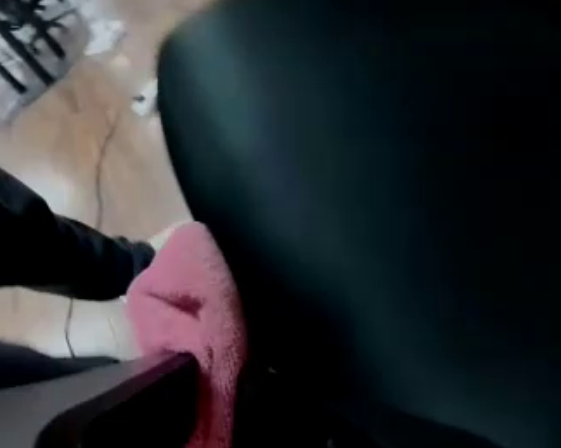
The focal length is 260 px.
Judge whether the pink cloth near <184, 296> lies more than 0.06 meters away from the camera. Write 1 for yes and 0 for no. 1
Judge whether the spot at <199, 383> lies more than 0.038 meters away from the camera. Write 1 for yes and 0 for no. 1
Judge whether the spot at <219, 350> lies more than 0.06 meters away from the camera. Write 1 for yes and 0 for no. 1
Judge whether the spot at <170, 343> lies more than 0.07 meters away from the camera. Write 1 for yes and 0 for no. 1
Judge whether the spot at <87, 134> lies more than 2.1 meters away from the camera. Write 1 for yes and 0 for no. 0
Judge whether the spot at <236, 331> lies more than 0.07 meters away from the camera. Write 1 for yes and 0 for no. 1
